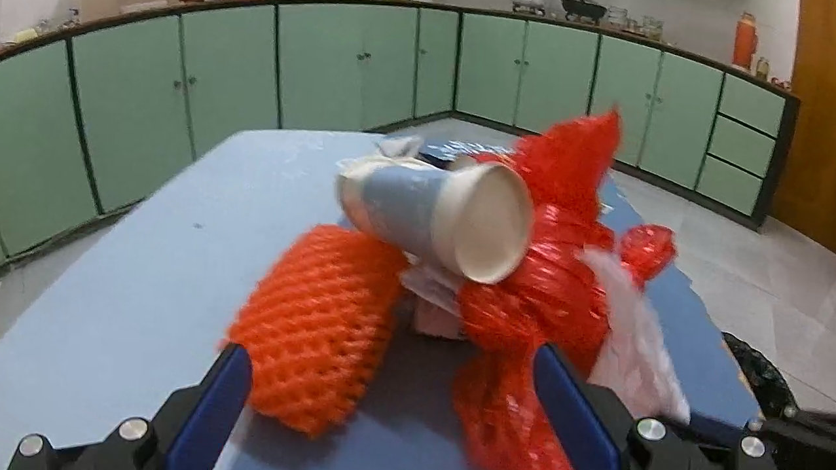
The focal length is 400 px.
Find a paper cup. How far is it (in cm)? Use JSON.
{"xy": [436, 214], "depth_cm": 16.0}
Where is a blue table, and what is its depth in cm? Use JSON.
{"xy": [84, 311], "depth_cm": 23.6}
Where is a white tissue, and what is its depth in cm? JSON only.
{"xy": [640, 331], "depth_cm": 13.5}
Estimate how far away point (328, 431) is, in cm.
18.2
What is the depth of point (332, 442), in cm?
17.6
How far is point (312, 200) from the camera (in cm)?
39.2
